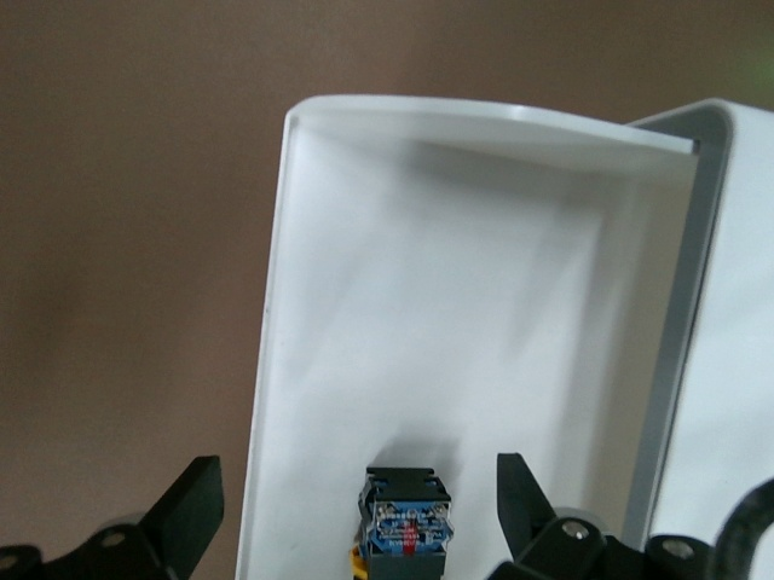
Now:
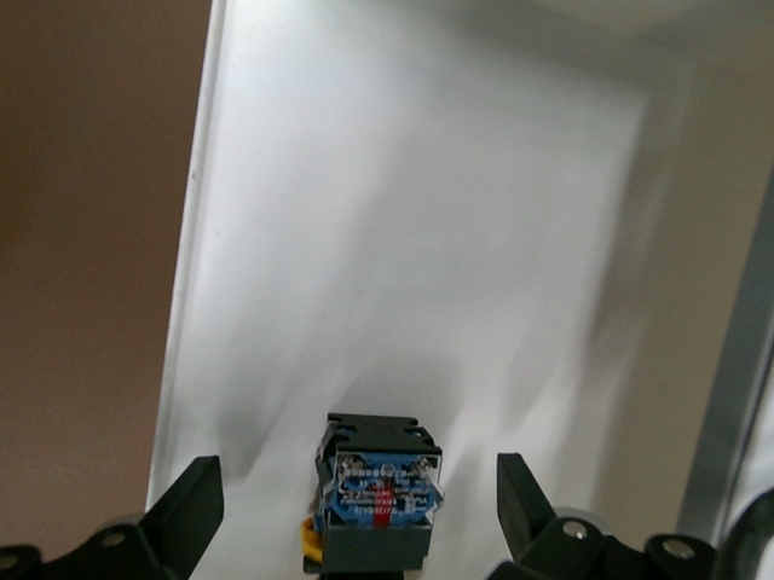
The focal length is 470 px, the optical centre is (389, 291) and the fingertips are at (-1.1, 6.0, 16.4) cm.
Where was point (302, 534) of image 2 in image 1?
[351, 559]
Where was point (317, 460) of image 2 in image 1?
[360, 504]
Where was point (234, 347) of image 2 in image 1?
[296, 423]
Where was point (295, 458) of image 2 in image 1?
[343, 502]
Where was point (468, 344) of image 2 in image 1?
[470, 413]
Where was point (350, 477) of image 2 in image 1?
[385, 519]
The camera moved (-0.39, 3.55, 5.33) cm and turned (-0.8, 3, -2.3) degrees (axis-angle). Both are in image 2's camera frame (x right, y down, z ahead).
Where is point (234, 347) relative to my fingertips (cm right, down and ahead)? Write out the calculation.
Same point in image 1: (296, 423)
Lens distortion: small
Without the rotation = (296, 423) rotated by (0.8, -3, 2.3) degrees = (265, 413)
Disparity in y = 413 - 347 = 66 px
Pixels from centre = 413 - 291 = 122 px
Depth = (focal length · move down - pixels from centre · move ahead) / disparity = (470 · 3.55 - 122 · 5.33) / 66 = (1668.5 - 650.26) / 66 = 1018.24 / 66 = 15.4 cm
Right of the camera = (x - centre x) · depth / focal length = (234 - 389) · 15.4 / 470 = -5.1 cm
Down from the camera = (y - centre y) · depth / focal length = (347 - 291) · 15.4 / 470 = 1.8 cm
From the fingertips = (right, down, depth) - fingertips = (-5.1, 1.8, 15.4) - (-1.1, 6.0, 16.4) = (-4.0, -4.2, -1.0) cm
Between the fingers? no
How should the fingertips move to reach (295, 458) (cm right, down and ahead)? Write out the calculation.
Same point in image 1: (343, 502)
Lens distortion: small
Without the rotation = (343, 502) rotated by (0.8, -3, 2.3) degrees = (310, 493)
Disparity in y = 493 - 458 = 35 px
Pixels from centre = 493 - 291 = 202 px
Depth = (focal length · move down - pixels from centre · move ahead) / disparity = (470 · 3.55 - 202 · 5.33) / 35 = (1668.5 - 1076.66) / 35 = 591.84 / 35 = 16.9 cm
Right of the camera = (x - centre x) · depth / focal length = (295 - 389) · 16.9 / 470 = -3.4 cm
Down from the camera = (y - centre y) · depth / focal length = (458 - 291) · 16.9 / 470 = 6.0 cm
From the fingertips = (right, down, depth) - fingertips = (-3.4, 6.0, 16.9) - (-1.1, 6.0, 16.4) = (-2.3, 0.0, 0.5) cm
Between the fingers? maybe
